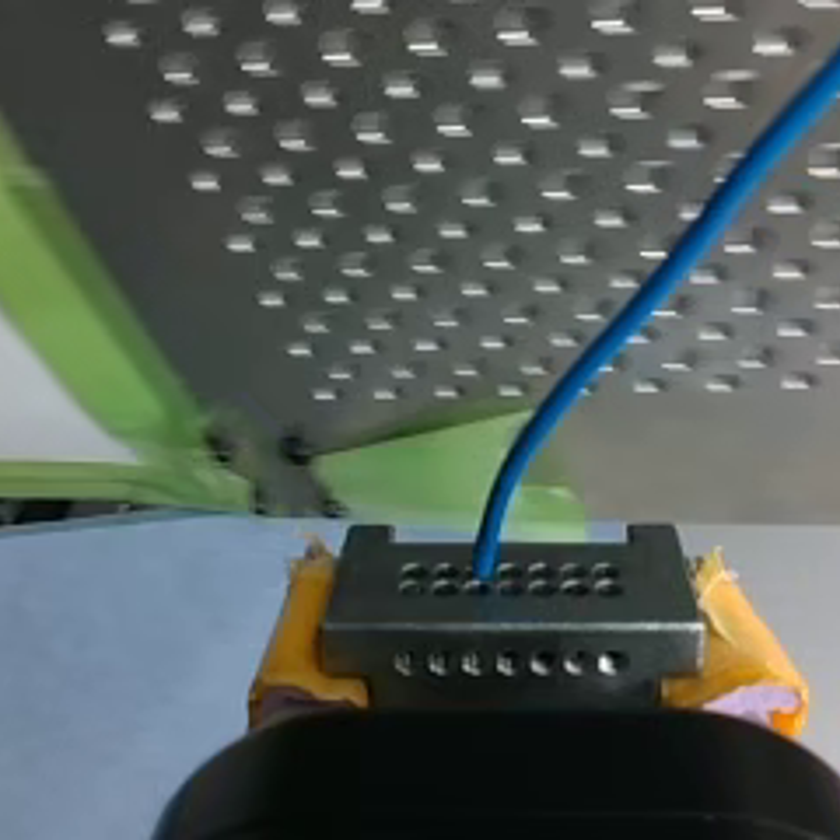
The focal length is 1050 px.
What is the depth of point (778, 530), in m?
0.349
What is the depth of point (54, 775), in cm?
52.2
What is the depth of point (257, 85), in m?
0.243
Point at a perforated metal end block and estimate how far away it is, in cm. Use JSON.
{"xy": [565, 635], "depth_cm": 11.0}
